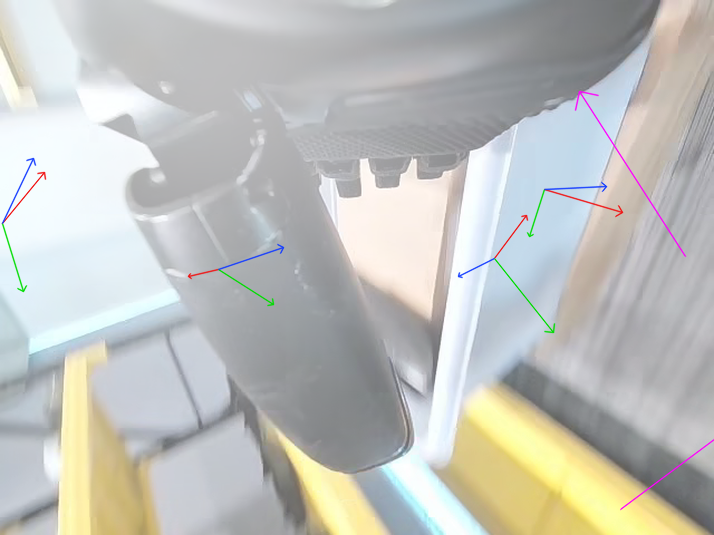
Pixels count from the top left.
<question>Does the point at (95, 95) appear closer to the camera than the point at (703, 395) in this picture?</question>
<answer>Yep</answer>
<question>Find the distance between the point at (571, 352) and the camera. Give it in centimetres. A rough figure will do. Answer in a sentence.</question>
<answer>The point at (571, 352) has a depth from the camera of 74 cm.</answer>
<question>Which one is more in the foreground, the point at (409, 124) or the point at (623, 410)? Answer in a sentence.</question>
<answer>In the depth comparison of the point at (409, 124) and the point at (623, 410), the closer one is the point at (409, 124).</answer>
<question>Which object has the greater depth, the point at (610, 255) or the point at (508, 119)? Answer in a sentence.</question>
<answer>Ranking the point at (610, 255) and the point at (508, 119) by depth, the farther comes out as the point at (610, 255).</answer>
